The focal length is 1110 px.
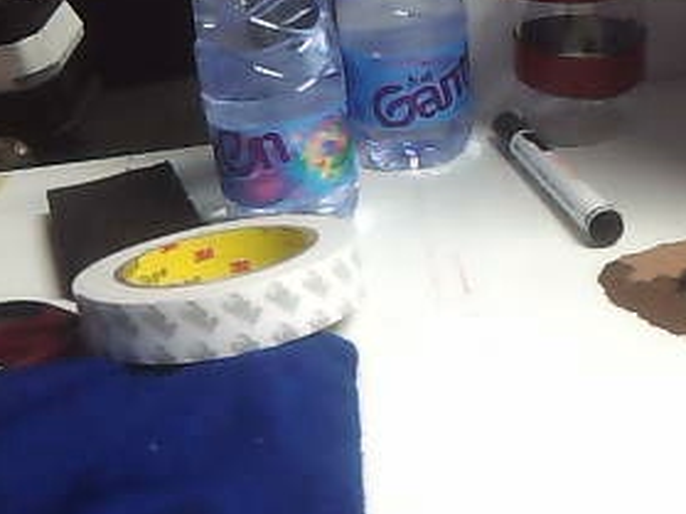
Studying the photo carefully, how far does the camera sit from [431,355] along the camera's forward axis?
16.96 inches

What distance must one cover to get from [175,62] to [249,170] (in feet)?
10.464

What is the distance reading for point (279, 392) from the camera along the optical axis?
382 mm

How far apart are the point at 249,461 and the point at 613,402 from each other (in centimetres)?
12.9

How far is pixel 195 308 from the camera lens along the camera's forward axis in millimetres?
405

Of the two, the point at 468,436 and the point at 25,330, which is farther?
the point at 25,330

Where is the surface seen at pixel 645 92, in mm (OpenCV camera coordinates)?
(167, -90, 634)

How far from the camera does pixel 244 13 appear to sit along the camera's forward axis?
0.496 m

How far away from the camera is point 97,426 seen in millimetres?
383

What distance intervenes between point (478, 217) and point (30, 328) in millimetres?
210

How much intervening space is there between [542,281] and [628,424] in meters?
0.103

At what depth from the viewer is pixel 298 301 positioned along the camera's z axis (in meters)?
0.414

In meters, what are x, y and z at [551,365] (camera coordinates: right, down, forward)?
(0.077, 0.040, 0.412)

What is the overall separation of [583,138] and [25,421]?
1.099 feet

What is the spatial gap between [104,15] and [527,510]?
332.1 cm

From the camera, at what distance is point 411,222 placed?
0.535 m

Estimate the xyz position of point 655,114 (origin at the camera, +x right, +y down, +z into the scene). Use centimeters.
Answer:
(16.5, -7.5, 60.4)

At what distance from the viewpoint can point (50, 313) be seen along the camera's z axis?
1.548 feet

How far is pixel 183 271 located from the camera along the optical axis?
466 mm
